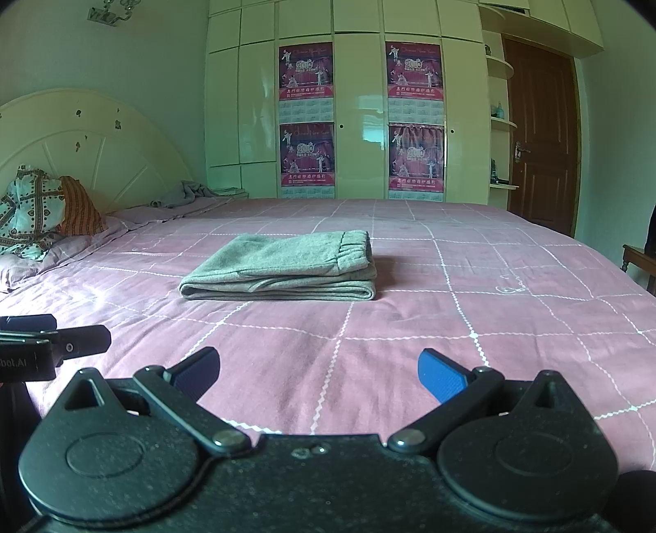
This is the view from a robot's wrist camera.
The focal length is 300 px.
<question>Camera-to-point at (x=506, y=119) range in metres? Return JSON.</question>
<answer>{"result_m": 2.09}</answer>
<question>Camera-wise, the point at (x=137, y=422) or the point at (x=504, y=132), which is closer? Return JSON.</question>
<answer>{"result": "point at (x=137, y=422)"}</answer>
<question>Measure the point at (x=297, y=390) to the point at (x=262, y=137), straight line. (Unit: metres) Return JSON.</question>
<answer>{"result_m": 2.33}</answer>
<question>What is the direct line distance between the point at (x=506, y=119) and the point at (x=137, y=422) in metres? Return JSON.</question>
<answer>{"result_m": 3.05}</answer>
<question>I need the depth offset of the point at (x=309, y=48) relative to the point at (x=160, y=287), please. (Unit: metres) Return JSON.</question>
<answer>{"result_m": 1.36}</answer>
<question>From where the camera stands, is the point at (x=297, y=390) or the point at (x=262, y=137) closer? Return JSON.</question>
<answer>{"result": "point at (x=297, y=390)"}</answer>
